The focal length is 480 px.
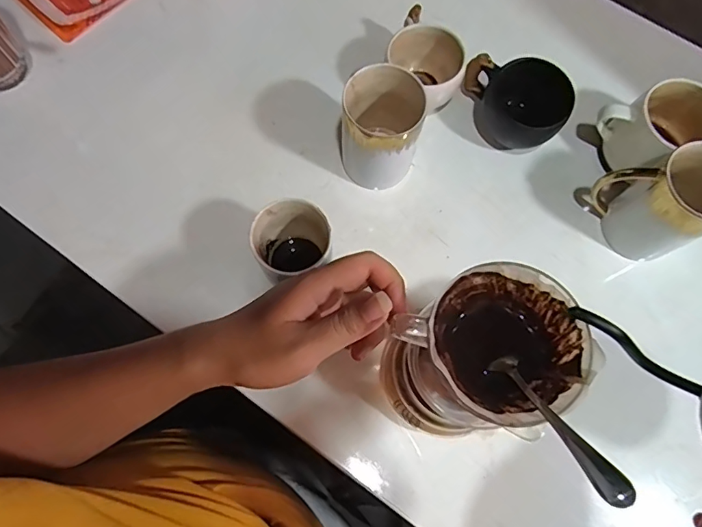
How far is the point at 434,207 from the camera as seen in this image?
0.49 m

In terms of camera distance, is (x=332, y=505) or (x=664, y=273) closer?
(x=664, y=273)

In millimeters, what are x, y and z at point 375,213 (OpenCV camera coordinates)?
(25, -51, 485)

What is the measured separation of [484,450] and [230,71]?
45.0 centimetres

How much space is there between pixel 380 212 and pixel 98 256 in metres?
0.28

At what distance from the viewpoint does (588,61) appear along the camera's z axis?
0.58 meters

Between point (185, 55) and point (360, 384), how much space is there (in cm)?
38.4

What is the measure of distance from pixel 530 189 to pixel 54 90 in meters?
0.51

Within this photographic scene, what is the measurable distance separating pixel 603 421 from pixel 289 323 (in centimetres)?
33.0

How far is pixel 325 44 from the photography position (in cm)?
53.8

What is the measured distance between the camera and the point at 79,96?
50.7 cm

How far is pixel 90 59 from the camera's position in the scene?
516 millimetres

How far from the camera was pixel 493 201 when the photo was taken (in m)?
0.49

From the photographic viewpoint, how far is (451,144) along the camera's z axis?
503 millimetres

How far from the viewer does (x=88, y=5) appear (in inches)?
21.06

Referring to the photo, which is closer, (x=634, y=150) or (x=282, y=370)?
(x=282, y=370)

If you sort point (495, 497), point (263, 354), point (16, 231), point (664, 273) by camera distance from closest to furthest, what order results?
point (263, 354) < point (495, 497) < point (664, 273) < point (16, 231)

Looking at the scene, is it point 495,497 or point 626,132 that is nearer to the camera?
point 495,497

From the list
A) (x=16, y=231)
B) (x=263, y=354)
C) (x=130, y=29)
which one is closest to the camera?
(x=263, y=354)

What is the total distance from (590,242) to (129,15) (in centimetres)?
55.5

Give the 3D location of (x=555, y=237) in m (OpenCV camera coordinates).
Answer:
(0.205, -0.026, 0.484)

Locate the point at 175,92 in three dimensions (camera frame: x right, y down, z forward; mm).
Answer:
(-181, -176, 499)

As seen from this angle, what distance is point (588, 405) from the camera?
1.480 feet
